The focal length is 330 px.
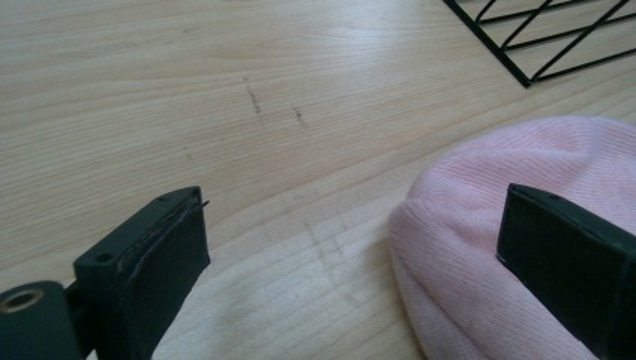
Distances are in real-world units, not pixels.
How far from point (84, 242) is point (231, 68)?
4.88 inches

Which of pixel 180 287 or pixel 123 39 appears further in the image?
pixel 123 39

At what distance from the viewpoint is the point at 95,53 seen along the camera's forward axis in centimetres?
19.9

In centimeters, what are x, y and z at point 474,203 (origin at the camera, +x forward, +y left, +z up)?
(15.6, -7.5, -1.1)

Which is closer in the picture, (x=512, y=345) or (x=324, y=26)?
(x=512, y=345)

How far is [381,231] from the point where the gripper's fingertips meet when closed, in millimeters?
52

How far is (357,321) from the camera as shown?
0.448ft

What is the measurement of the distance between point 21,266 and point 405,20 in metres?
0.266

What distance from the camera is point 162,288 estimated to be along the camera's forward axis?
0.232 ft

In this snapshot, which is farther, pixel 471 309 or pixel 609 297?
pixel 471 309

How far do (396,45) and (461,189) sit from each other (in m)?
0.119

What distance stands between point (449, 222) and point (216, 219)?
0.346 ft

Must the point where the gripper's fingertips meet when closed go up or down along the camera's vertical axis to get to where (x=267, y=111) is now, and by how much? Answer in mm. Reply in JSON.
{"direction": "up", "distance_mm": 47}

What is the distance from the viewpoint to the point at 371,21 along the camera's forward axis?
9.27 inches

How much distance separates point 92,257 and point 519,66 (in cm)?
26.3

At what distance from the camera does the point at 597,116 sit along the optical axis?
0.207m

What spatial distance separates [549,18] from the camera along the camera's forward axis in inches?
10.09

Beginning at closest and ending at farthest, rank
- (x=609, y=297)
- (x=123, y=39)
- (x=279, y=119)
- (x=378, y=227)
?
(x=609, y=297)
(x=378, y=227)
(x=279, y=119)
(x=123, y=39)

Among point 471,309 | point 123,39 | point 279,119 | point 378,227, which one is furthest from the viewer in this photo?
point 123,39

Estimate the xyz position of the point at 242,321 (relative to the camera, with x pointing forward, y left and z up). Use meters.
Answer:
(0.133, 0.031, -0.058)

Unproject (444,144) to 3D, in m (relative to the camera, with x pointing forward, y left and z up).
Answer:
(0.186, -0.072, 0.020)

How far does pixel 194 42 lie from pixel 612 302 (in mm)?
231

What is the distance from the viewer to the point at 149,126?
176mm

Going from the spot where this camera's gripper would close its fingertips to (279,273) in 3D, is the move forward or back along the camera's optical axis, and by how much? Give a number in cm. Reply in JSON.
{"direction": "forward", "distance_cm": 3.0}

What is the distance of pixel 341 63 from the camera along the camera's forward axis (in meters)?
0.212

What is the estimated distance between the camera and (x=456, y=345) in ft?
0.416

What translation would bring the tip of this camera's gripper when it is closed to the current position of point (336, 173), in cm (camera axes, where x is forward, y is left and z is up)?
(5.8, 0.0, 1.1)
